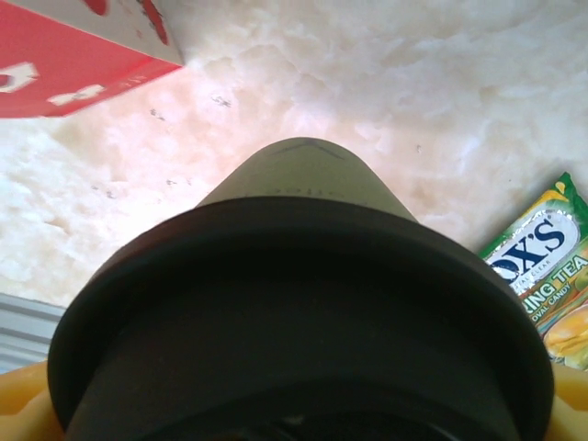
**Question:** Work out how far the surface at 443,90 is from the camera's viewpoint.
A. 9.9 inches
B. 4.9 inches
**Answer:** A

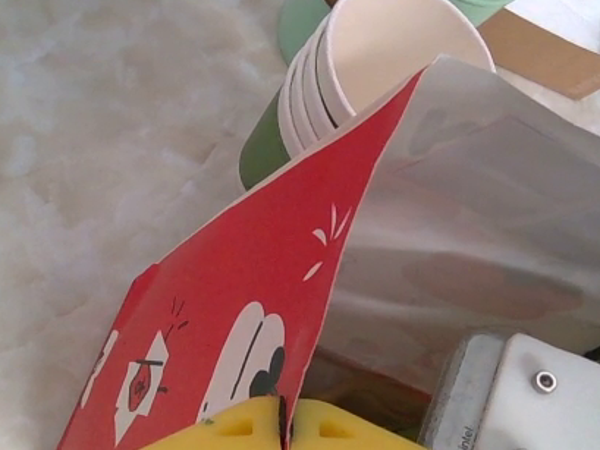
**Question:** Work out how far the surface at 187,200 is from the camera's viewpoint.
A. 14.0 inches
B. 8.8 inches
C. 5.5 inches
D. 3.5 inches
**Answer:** A

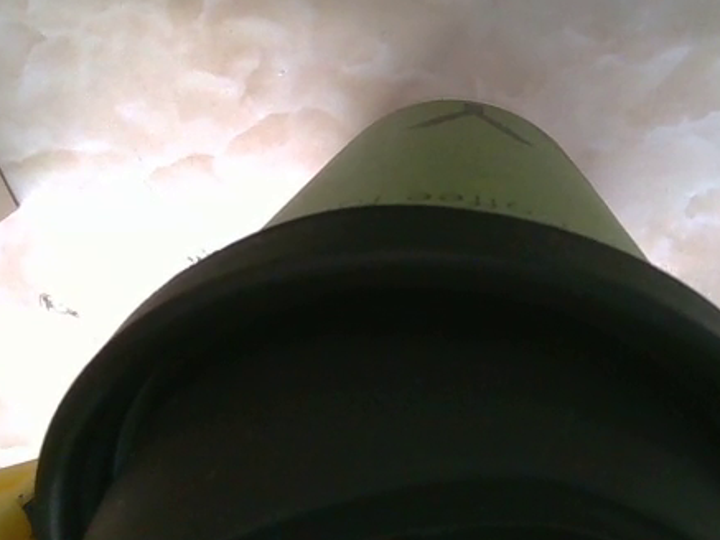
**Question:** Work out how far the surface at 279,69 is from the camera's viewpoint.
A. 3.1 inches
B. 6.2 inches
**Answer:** B

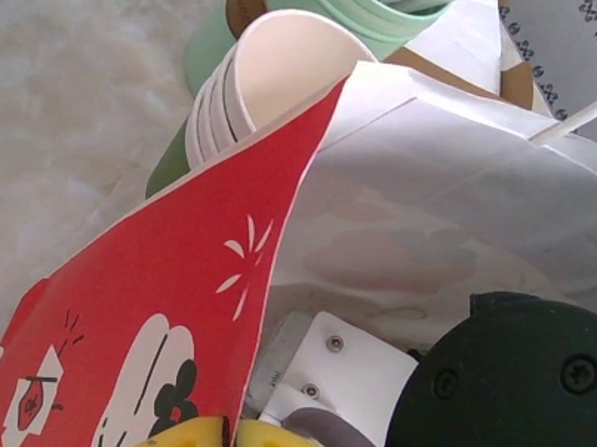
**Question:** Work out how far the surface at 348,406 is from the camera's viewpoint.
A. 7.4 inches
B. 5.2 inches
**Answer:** A

